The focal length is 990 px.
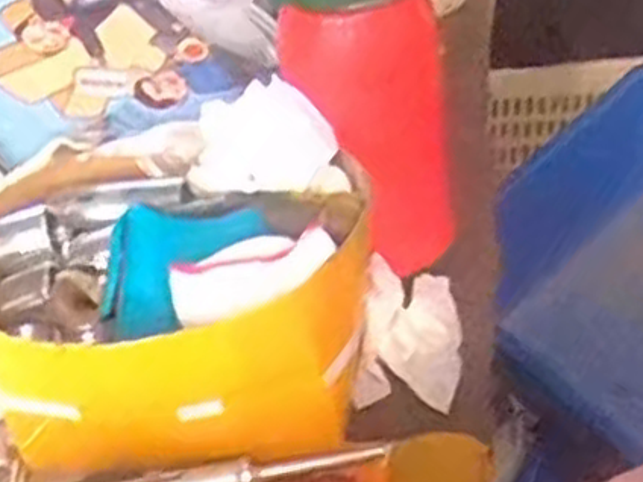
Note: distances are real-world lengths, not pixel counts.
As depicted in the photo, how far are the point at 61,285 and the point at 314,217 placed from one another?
0.384 ft

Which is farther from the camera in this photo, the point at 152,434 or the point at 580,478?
the point at 580,478

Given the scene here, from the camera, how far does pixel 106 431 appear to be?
0.43 m

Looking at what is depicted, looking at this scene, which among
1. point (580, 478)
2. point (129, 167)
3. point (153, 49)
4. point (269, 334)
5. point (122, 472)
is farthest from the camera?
point (580, 478)

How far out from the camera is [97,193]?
0.48 metres

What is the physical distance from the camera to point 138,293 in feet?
1.40

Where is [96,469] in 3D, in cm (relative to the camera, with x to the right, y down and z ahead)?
(-10.3, 10.4, 44.9)

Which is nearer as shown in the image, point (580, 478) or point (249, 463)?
point (249, 463)

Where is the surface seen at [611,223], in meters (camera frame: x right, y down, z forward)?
(0.306, -0.018, 1.056)

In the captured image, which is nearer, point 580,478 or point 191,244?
point 191,244

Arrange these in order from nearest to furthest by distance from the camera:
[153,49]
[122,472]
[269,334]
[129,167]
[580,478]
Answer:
[269,334]
[122,472]
[129,167]
[153,49]
[580,478]

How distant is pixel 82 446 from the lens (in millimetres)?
441

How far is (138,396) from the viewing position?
1.355 ft

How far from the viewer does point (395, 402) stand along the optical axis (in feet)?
1.53

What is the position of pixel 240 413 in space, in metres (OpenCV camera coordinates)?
(-0.034, 0.072, 0.415)

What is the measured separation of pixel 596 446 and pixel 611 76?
600 millimetres

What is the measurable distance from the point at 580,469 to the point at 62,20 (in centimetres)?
62.2

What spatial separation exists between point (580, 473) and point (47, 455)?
0.62 metres

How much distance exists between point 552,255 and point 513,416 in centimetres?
23.5

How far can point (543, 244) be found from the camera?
112.2 cm

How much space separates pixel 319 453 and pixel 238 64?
0.957 feet

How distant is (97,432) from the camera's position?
431 mm

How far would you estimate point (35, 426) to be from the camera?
442 millimetres
